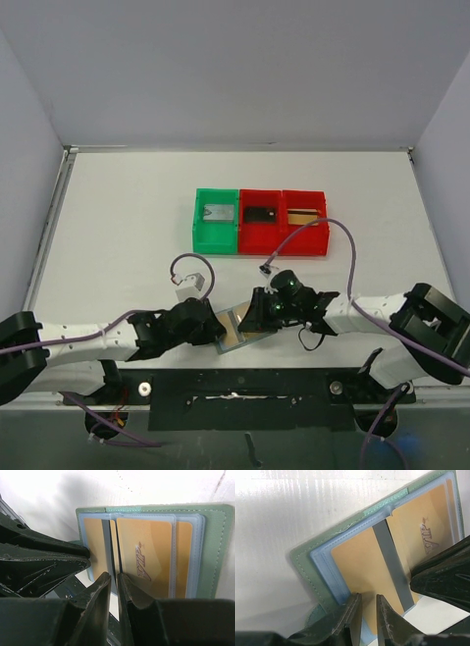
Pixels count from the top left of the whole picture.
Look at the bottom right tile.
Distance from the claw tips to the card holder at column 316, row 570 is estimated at 4.1 centimeters.
